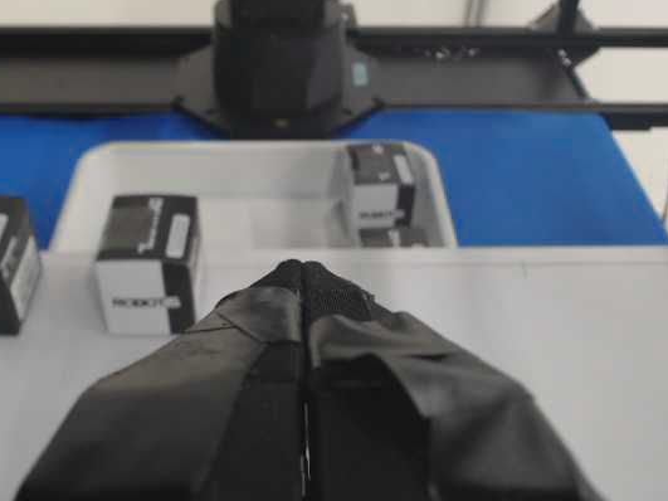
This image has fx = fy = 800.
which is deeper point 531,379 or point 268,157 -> point 268,157
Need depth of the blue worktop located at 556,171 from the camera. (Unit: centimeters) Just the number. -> 75.5
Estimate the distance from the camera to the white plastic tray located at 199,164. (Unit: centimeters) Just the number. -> 69.4
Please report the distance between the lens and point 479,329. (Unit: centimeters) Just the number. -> 48.0
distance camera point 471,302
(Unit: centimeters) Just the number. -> 49.6
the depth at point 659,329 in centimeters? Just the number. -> 48.4
